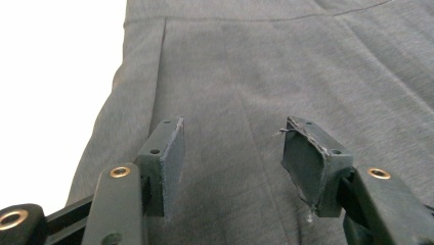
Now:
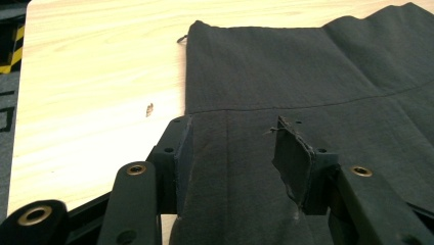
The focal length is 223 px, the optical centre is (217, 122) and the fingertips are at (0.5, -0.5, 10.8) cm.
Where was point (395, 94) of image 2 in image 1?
[342, 14]
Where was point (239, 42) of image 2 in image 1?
out of view
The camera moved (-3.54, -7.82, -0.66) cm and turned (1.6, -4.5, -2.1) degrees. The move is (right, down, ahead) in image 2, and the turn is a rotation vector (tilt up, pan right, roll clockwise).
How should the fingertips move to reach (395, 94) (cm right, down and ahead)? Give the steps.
In image 1: (342, 14)
Lens distortion: small
With the camera's turn undone = (342, 14) rotated by (-1.6, 4.5, 2.1) degrees = (368, 22)
Parallax in y = 22 − 94 = -72 px
Pixels from centre = 22 − 122 = -100 px
Depth = (focal length × move down − pixels from centre × move ahead) ÷ parallax = (223 × (-7.82) − (-100) × (-0.66)) ÷ (-72) = (-1743.86 − 66) ÷ (-72) = -1809.86 ÷ (-72) = 25.1 cm
Right of the camera ≈ 20.3 cm
Down from the camera ≈ -3.2 cm
Offset = (right, down, depth) − fingertips = (20.3, -3.2, 25.1) − (0.5, -0.5, 10.8) = (19.8, -2.7, 14.3) cm
Would the fingertips close on that exact spot? no
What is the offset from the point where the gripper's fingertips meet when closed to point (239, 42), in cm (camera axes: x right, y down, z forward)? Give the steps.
In image 1: out of view, so can't triangulate
Depth by eye ≈ 26.5 cm
Right of the camera = (x − centre x) × depth ÷ focal length = (239 − 217) × 26.5 ÷ 223 = 2.6 cm
Down from the camera = (y − centre y) × depth ÷ focal length = (42 − 122) × 26.5 ÷ 223 = -9.5 cm
Offset = (right, down, depth) − fingertips = (2.6, -9.5, 26.5) − (0.5, -0.5, 10.8) = (2.1, -9.0, 15.7) cm
Would the fingertips close on that exact spot? no
